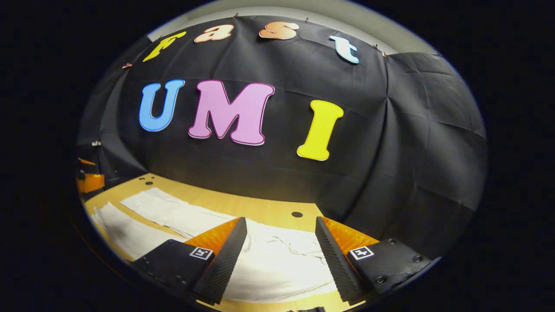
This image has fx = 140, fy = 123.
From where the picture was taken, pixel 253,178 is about 0.64 meters away.
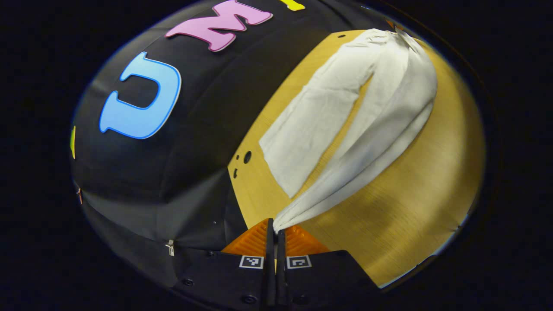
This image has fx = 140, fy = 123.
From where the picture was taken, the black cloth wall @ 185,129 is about 0.40 meters away.
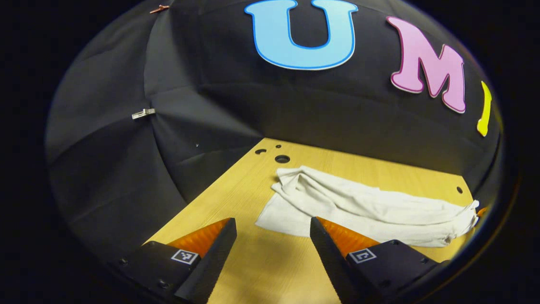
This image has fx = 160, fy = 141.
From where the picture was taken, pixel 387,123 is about 0.38 meters away.
